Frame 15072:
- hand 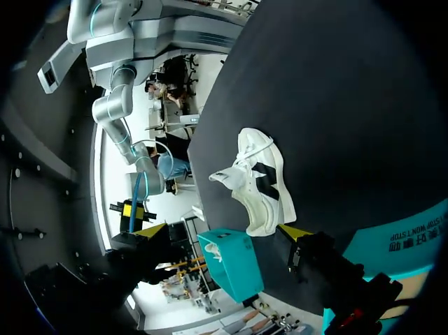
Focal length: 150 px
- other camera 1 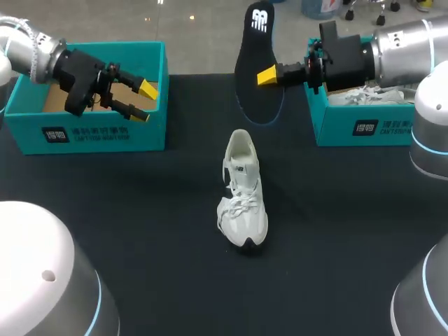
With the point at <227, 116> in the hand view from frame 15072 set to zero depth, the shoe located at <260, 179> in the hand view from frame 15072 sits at -0.22 m.
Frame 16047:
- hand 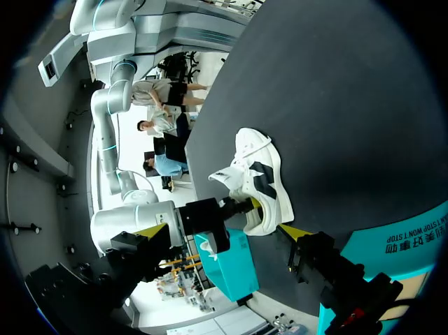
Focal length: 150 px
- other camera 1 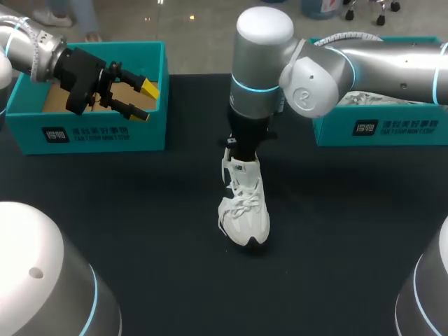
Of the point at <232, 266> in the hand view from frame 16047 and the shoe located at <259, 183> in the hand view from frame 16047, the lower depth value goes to the shoe located at <259, 183> in the hand view from frame 16047.
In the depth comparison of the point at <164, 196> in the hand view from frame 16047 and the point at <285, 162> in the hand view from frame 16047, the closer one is the point at <285, 162> in the hand view from frame 16047.
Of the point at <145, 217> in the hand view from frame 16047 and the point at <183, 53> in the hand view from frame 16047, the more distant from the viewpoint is the point at <183, 53> in the hand view from frame 16047.
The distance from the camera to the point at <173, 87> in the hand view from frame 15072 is 3.16 m.
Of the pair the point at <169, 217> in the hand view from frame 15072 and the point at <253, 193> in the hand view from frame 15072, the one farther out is the point at <169, 217> in the hand view from frame 15072.
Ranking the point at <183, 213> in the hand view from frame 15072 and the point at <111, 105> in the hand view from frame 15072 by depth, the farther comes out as the point at <183, 213> in the hand view from frame 15072.
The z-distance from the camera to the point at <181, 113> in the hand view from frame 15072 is 3.51 m.
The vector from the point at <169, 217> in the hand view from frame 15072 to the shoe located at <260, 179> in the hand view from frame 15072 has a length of 3.11 m.
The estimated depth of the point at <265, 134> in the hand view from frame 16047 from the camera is 0.38 m.
